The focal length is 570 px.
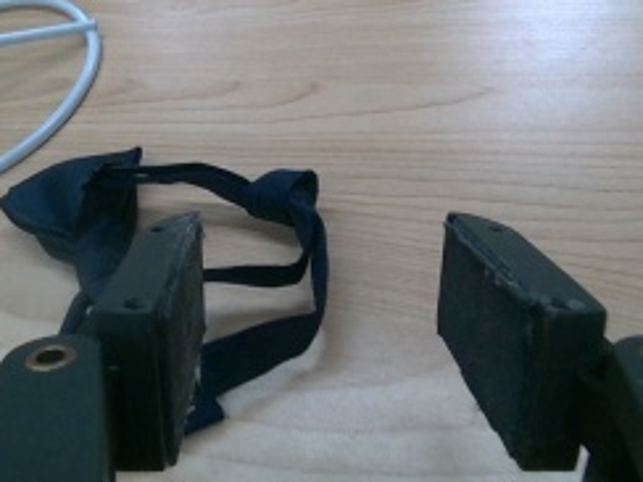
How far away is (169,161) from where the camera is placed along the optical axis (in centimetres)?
21.6

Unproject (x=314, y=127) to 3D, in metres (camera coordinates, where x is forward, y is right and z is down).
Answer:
(0.214, -0.003, -0.042)

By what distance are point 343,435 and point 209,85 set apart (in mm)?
153

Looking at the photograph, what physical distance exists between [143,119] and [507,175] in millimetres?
143

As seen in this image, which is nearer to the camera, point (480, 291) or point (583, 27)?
point (480, 291)

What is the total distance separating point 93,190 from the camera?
0.181 m

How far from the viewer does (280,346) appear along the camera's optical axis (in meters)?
0.161

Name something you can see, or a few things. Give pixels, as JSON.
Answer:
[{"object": "bow tie", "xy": [104, 212]}]

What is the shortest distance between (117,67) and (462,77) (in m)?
0.151

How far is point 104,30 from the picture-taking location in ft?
0.889

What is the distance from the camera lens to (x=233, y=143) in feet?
0.709

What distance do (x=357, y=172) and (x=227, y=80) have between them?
7.6cm

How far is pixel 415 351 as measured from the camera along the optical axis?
0.534 feet

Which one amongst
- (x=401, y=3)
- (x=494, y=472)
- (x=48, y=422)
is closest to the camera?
(x=48, y=422)

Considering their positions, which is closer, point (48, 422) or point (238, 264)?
point (48, 422)

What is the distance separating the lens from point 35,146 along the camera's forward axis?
0.229m

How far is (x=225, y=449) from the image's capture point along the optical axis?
15.5 cm

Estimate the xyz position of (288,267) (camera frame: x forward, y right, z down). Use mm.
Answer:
(179, -11, 8)
